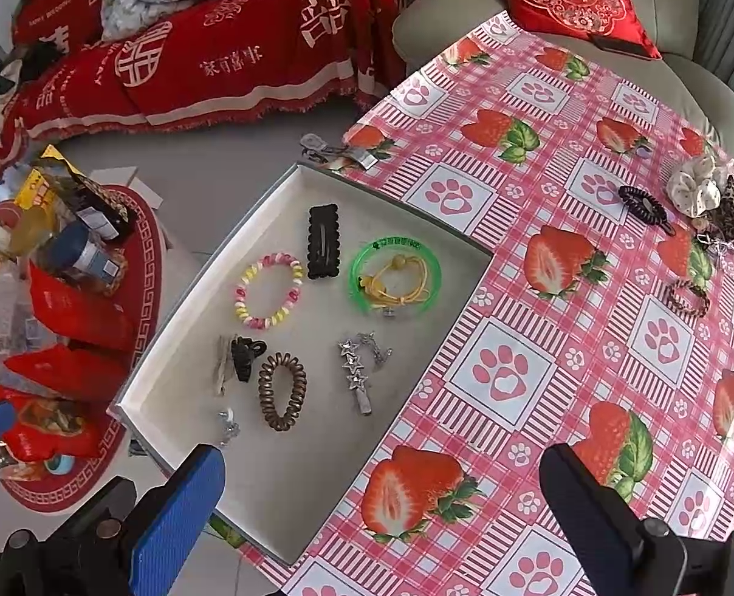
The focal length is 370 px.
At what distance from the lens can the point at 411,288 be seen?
31.0 cm

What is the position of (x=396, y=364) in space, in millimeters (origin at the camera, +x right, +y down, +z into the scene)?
(23, 52, 291)

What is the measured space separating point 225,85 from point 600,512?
1.286 m

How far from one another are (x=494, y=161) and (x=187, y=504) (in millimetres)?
396

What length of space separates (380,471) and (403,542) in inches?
2.41

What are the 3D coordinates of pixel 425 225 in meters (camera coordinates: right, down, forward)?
(0.050, -0.062, 0.314)

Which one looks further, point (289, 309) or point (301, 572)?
point (289, 309)

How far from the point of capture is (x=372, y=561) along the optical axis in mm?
237

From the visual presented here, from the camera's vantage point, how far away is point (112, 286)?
58.6cm

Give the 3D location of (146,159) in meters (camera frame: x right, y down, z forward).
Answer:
(-0.863, -0.569, 1.220)

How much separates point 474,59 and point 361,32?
501 millimetres

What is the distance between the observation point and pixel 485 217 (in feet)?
1.121

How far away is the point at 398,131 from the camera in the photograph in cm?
40.2

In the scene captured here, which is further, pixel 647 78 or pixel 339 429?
pixel 647 78

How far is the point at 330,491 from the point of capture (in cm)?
25.8

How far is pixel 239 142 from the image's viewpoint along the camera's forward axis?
1160 mm

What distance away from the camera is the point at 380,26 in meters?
0.755

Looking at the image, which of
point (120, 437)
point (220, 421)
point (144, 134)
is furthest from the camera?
point (144, 134)

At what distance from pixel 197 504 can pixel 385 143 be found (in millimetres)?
394

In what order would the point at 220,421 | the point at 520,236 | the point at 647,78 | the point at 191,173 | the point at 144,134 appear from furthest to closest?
the point at 144,134
the point at 191,173
the point at 647,78
the point at 520,236
the point at 220,421

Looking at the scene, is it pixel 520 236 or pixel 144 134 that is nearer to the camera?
pixel 520 236

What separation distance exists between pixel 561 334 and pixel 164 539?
311 millimetres

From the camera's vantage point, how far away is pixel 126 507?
111mm
